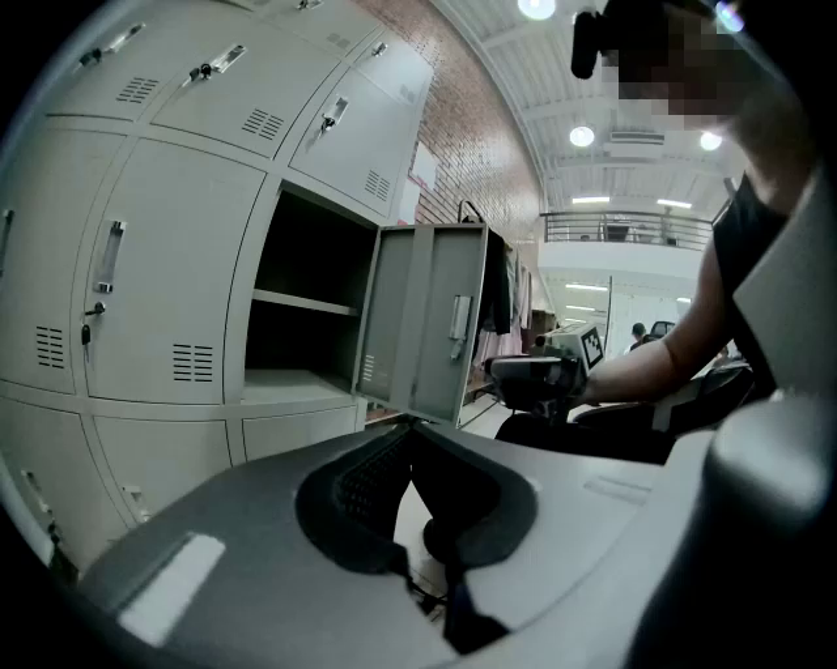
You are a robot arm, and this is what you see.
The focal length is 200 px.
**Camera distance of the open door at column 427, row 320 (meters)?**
0.412

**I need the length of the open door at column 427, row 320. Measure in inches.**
17.1

